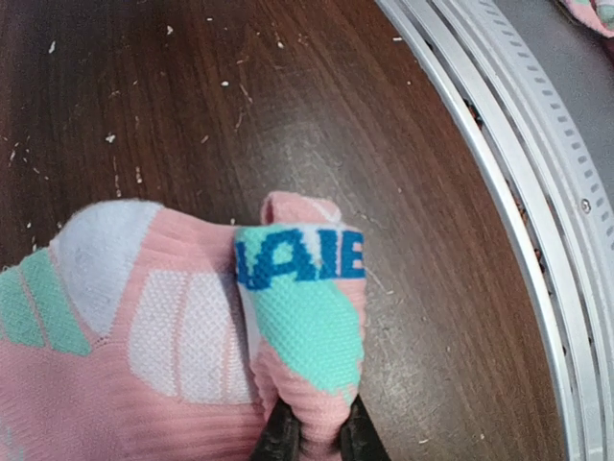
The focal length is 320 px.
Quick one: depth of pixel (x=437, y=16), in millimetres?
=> 169 mm.
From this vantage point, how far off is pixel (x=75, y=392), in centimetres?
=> 7.7 cm.
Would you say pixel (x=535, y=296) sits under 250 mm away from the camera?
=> Yes.
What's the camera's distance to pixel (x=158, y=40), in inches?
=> 4.7 in.
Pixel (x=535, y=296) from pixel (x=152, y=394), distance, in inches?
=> 6.9 in.
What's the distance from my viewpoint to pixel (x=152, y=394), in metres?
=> 0.080 m.
